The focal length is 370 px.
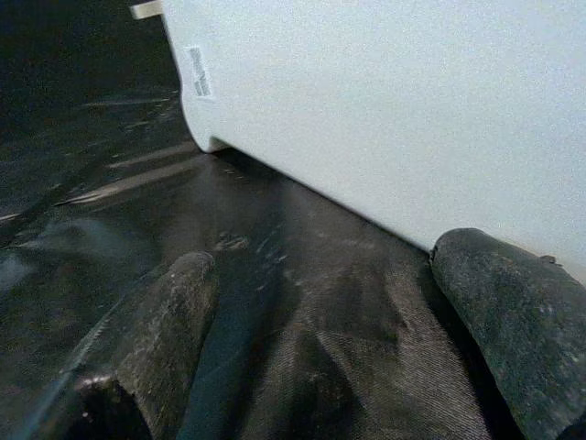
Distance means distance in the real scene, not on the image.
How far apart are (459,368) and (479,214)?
41 millimetres

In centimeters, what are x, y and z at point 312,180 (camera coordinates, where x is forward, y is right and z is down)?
(17.0, 0.7, -1.8)

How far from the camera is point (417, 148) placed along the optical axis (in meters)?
0.107

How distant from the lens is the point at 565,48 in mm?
71

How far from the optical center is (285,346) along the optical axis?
0.114m

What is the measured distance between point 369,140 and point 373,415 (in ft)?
0.266

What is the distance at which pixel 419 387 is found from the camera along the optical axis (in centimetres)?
9.5

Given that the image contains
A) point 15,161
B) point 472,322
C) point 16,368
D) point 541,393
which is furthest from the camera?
point 15,161

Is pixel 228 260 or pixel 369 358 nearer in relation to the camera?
pixel 369 358

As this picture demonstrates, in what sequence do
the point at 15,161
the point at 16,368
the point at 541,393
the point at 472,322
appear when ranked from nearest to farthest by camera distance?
1. the point at 541,393
2. the point at 472,322
3. the point at 16,368
4. the point at 15,161

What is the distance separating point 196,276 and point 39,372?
82 millimetres

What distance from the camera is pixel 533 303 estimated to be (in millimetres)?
65

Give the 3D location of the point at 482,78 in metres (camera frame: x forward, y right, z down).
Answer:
(0.084, 0.042, -0.032)

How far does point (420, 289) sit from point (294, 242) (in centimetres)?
5.7

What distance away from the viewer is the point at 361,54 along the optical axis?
0.360ft

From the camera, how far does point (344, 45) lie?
0.113 m

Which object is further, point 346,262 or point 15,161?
point 15,161

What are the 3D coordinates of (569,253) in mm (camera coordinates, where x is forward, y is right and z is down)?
(85, 62, 8)

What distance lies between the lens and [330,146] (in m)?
0.146

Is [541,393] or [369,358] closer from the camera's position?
[541,393]

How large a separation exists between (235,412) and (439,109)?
96 mm

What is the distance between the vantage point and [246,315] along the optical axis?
12.8 cm
